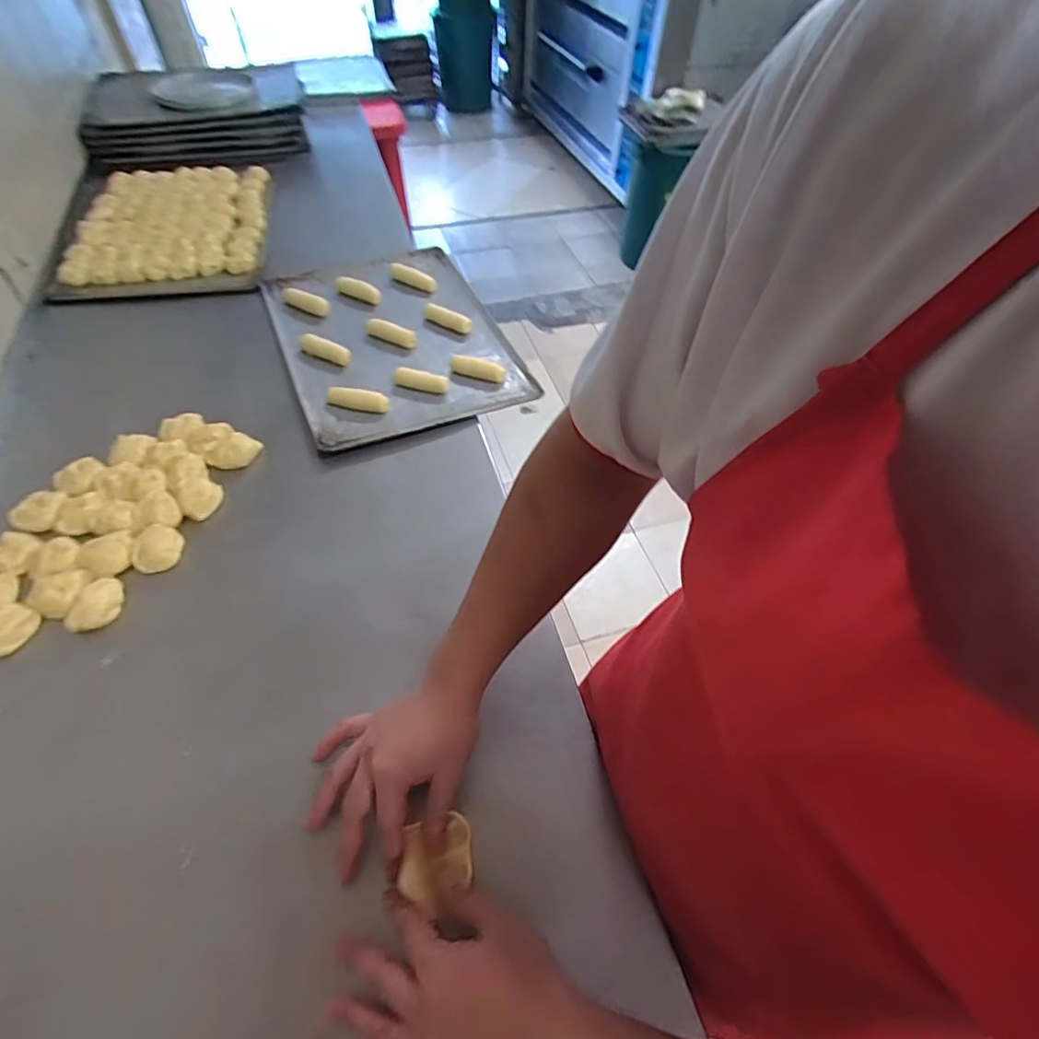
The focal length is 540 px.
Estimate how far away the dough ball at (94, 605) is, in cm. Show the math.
Opposite edges: (69, 608), (122, 608)
True span ~ 5.5 cm
Apparent span = 122 - 69 = 53 px
Depth = focal length * true span / apparent span = 540 * 5.5 / 53 = 56.0 cm
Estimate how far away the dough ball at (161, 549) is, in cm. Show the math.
Opposite edges: (131, 549), (183, 549)
True span ~ 5.8 cm
Apparent span = 183 - 131 = 52 px
Depth = focal length * true span / apparent span = 540 * 5.8 / 52 = 60.2 cm
